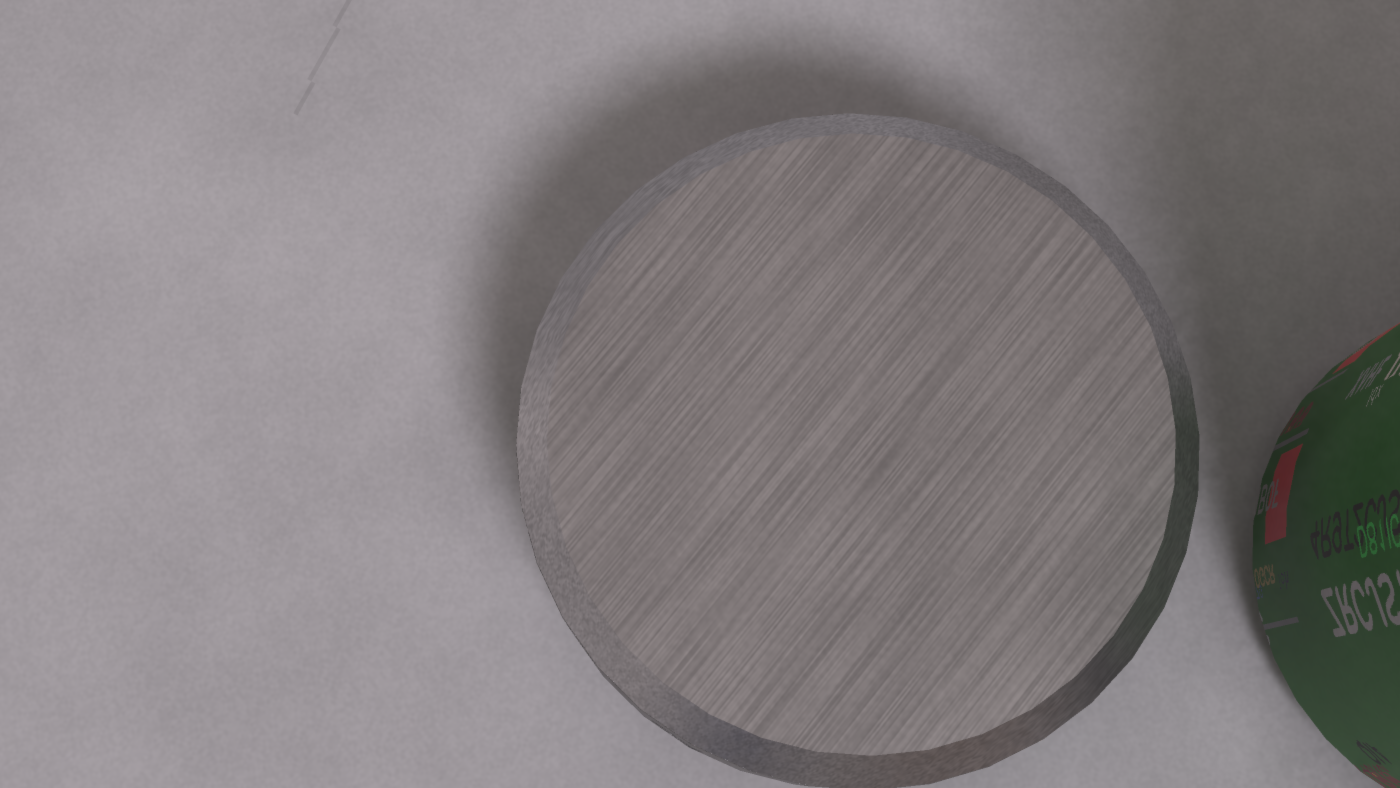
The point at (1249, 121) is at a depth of 11.3 inches.
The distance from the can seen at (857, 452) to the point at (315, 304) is 3.3 inches.
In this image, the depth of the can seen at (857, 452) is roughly 9.5 inches.
